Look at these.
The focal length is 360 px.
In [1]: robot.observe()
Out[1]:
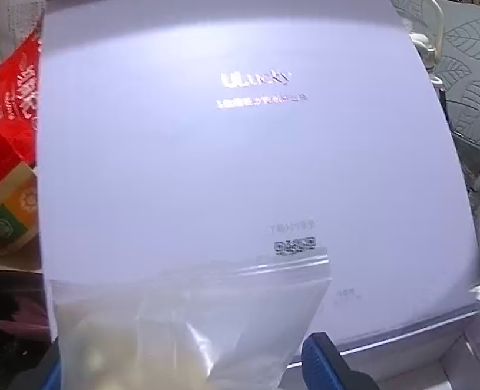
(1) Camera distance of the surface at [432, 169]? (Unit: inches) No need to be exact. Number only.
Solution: 7
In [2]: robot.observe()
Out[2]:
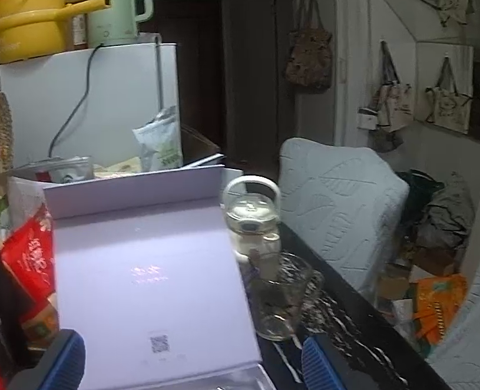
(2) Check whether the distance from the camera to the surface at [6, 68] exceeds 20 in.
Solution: Yes.
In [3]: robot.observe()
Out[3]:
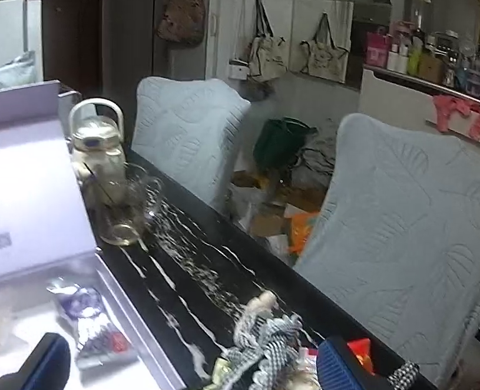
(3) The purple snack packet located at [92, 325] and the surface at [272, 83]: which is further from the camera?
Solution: surface at [272, 83]
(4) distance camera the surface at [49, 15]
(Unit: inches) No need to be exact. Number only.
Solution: 121
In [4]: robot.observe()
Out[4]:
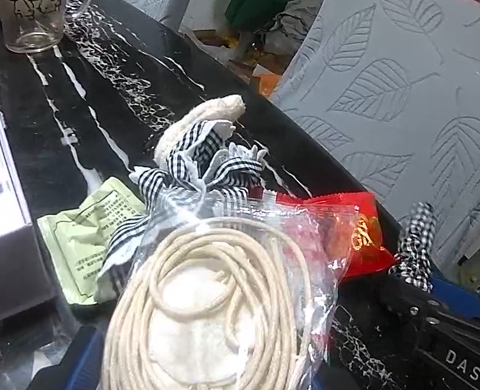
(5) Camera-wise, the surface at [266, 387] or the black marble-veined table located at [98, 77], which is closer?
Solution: surface at [266, 387]
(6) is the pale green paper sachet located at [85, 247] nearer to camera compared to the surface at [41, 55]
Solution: Yes.
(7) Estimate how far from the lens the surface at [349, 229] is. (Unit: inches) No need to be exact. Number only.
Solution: 8
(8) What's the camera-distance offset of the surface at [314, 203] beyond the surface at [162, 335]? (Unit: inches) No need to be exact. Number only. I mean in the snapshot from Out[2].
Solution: 19
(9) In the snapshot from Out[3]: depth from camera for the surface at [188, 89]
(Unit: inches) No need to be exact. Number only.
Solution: 35
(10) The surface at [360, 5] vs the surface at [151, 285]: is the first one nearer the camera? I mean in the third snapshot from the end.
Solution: No.
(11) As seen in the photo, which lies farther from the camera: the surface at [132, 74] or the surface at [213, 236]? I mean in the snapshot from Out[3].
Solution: surface at [132, 74]
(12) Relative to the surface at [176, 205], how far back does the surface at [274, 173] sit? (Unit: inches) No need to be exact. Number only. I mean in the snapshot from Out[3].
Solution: 65
